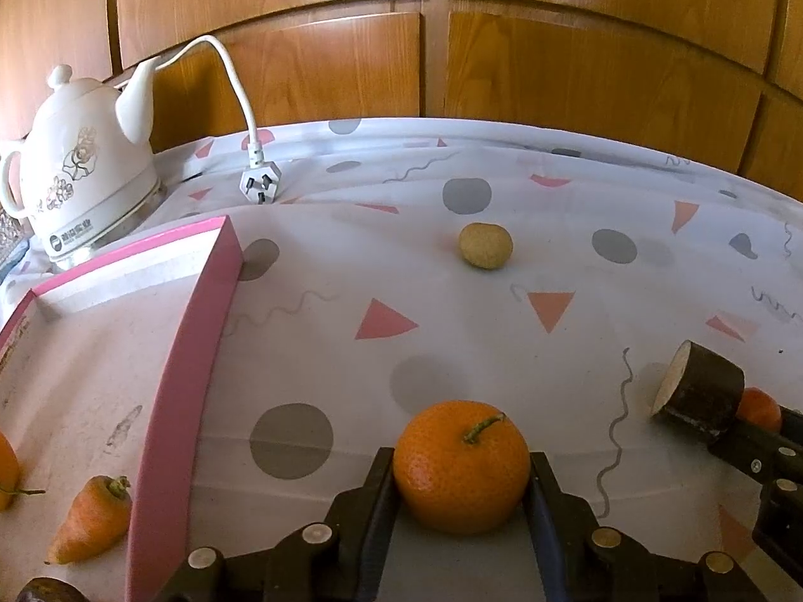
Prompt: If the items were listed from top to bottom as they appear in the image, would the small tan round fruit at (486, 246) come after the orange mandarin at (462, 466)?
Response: No.

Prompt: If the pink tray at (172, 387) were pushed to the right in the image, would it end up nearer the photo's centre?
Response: Yes.

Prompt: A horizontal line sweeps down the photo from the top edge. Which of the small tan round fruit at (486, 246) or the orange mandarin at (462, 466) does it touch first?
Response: The small tan round fruit.

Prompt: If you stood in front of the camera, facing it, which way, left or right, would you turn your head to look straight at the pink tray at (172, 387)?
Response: Right.

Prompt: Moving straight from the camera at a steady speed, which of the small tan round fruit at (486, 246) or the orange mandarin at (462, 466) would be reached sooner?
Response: The orange mandarin.

